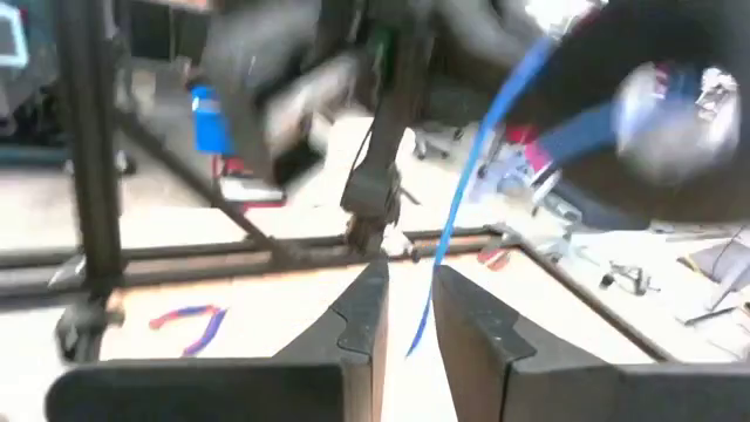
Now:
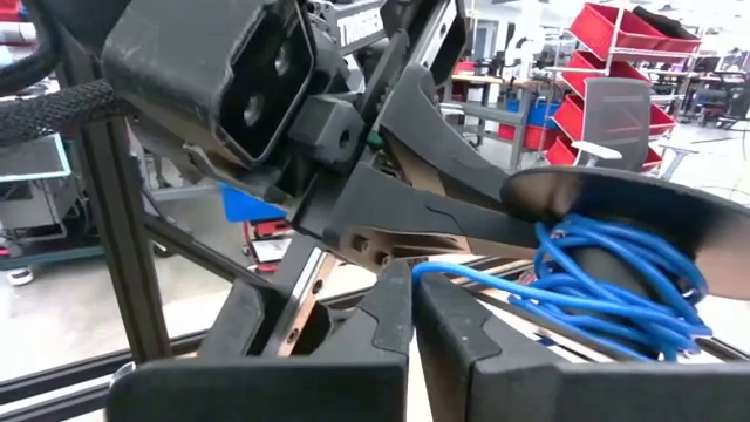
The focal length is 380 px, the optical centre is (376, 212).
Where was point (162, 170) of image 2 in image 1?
[133, 84]
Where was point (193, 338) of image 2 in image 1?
[148, 251]
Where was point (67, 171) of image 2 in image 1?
[23, 59]
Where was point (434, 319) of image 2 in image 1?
on the gripper
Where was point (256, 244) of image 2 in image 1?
[223, 179]
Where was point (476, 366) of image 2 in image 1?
on the gripper
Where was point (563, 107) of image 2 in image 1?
hidden
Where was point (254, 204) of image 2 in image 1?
[228, 138]
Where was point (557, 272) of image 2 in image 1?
moved
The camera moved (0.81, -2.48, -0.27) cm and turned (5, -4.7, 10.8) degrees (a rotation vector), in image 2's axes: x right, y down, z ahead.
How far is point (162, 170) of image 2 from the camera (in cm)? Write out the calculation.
Match in image 1: (133, 84)
Lens distortion: small
With the camera's turn undone = (133, 84) rotated by (-5, 4.7, -10.8) degrees = (164, 166)
Shift in y = 166 − 170 = -4 px, too small to triangulate
Estimated depth ≈ 277.4 cm
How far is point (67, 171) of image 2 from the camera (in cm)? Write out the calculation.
Match in image 1: (23, 59)
Lens distortion: small
With the camera's turn undone = (23, 59) rotated by (-5, 4.7, -10.8) degrees = (67, 164)
Shift in y = 164 − 171 = -7 px, too small to triangulate
Estimated depth ≈ 173.0 cm
